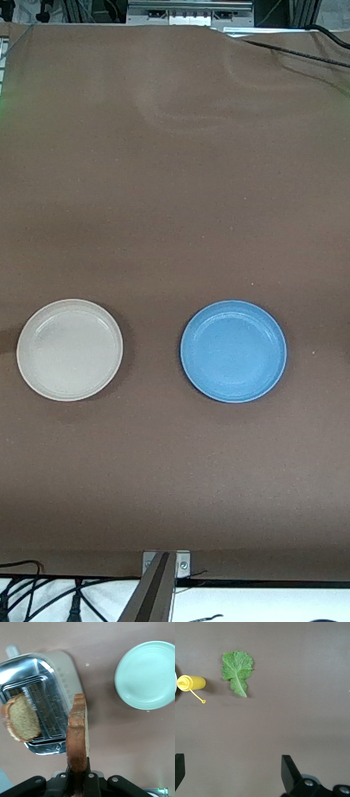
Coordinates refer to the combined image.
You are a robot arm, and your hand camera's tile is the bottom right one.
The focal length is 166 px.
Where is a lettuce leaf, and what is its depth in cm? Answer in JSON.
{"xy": [237, 672], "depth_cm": 59.3}
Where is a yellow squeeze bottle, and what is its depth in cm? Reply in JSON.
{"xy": [192, 682], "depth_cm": 48.9}
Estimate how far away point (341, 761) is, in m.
0.63
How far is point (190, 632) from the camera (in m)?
0.61
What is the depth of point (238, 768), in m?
0.66
